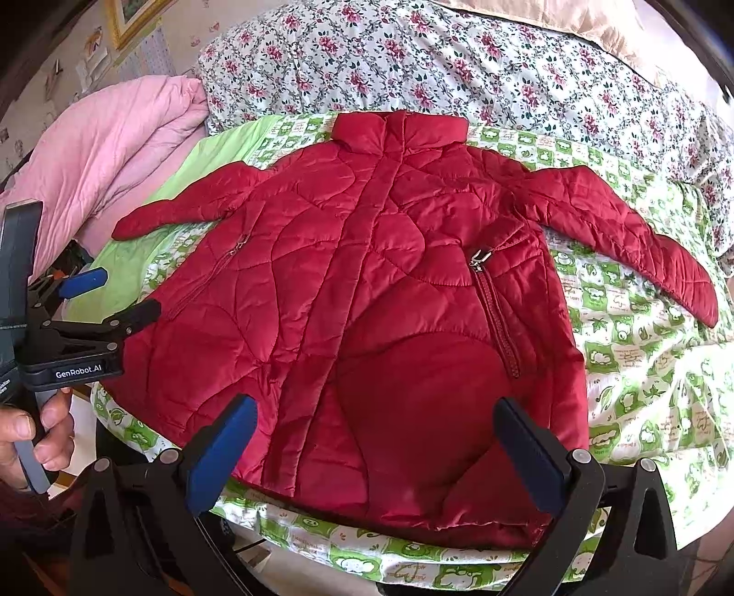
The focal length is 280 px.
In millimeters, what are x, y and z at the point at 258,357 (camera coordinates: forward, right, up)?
(263, -113, -43)

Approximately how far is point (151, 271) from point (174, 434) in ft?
1.151

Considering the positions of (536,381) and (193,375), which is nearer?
(536,381)

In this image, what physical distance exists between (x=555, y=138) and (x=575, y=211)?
0.297 meters

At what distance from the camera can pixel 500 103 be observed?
1.378 feet

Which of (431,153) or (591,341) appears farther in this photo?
(431,153)

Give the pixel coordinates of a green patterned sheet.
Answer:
(642, 367)

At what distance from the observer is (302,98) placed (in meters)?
0.538

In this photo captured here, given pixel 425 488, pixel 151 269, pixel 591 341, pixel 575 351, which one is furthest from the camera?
pixel 151 269

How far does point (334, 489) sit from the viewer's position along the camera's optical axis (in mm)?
179

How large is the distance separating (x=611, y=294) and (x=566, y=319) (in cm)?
13.1

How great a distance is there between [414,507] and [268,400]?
0.157m

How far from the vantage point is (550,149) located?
1.358 ft

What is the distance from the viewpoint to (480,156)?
1.379ft

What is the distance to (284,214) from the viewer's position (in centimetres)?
37.1

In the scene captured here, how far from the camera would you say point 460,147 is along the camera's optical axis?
44.3 cm

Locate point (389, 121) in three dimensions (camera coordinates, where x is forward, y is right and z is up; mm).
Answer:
(467, 34, 382)

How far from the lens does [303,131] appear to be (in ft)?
1.846
